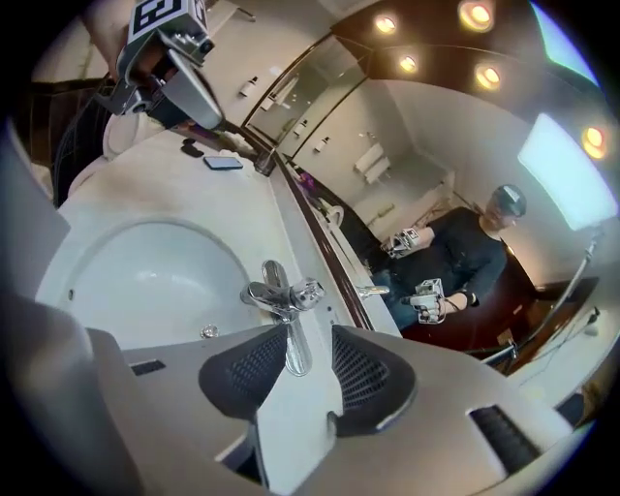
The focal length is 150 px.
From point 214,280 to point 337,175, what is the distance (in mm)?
1585

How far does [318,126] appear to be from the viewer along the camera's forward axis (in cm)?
107.3

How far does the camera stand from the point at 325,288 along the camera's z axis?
351mm

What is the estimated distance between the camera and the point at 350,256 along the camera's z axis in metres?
0.874

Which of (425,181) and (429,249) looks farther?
(425,181)

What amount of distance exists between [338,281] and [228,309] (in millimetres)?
267

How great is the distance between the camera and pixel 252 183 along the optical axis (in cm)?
60.1

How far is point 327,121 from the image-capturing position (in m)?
1.051

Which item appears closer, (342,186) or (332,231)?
(332,231)

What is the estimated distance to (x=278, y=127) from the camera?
1358 mm

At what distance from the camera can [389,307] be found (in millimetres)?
802

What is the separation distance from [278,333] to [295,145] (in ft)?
4.830

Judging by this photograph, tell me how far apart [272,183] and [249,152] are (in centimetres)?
34.4

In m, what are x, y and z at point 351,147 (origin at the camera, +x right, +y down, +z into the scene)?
(0.402, -1.023, 1.285)

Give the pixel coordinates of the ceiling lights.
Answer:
(476, 13)

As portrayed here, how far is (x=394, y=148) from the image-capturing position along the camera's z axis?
4.571ft

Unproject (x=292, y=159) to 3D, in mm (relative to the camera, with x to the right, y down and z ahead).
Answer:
(-183, -840, 1247)

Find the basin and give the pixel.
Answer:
(145,282)
